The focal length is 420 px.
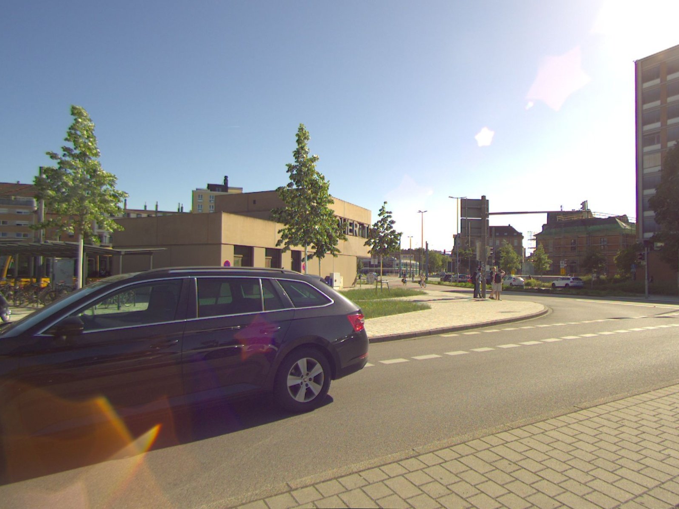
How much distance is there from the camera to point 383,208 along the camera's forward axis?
2675cm

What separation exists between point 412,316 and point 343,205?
84.4 feet

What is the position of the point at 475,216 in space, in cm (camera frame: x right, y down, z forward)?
(868, -230, 2630)

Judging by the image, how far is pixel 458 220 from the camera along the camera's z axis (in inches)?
1033

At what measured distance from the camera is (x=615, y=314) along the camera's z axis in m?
13.4

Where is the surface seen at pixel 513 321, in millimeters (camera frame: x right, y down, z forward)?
(4953, 1843, 11727)

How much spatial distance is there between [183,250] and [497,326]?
19218 millimetres

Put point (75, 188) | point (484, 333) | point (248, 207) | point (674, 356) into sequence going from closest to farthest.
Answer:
point (674, 356)
point (484, 333)
point (75, 188)
point (248, 207)

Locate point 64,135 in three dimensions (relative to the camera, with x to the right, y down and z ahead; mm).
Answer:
(-7318, -3061, 11419)

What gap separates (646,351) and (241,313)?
725 centimetres

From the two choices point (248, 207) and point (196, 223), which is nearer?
point (196, 223)

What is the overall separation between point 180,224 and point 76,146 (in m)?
13.3

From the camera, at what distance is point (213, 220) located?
933 inches

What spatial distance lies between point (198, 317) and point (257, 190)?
99.5 feet

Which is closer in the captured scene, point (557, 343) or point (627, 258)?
point (557, 343)

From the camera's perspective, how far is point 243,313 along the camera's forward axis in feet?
13.6

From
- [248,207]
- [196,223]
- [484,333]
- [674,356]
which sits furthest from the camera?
[248,207]

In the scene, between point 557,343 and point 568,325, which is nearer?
point 557,343

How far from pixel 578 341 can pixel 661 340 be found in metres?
1.75

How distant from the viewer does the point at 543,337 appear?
8671mm

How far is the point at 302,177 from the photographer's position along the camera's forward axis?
13539mm

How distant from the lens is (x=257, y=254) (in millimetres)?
26512

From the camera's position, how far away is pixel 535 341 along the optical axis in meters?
8.47
